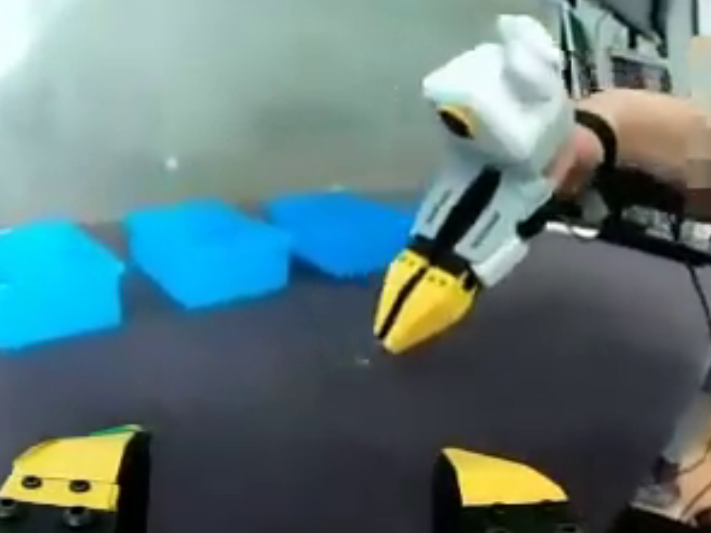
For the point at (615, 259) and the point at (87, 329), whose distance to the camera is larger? The point at (615, 259)
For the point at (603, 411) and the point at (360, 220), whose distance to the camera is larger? The point at (360, 220)
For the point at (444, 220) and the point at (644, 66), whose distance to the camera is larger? The point at (644, 66)
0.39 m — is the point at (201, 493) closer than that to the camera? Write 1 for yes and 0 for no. 1
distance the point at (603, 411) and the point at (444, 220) 0.173 m
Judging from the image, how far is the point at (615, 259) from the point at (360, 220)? 0.362 m
